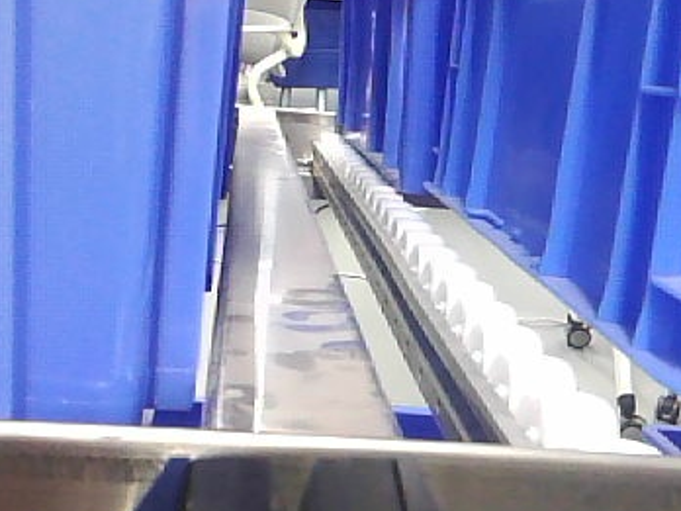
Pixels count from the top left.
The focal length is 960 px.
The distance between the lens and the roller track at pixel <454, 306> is 47.9 centimetres.
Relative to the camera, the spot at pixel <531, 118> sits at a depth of 43.5 centimetres.
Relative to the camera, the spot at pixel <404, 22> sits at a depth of 65.0 centimetres.
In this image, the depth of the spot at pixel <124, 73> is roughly 20.8 centimetres.
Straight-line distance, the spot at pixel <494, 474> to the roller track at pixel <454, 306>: 27.7 centimetres.
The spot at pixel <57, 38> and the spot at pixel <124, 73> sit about 1.6 centimetres from each other.
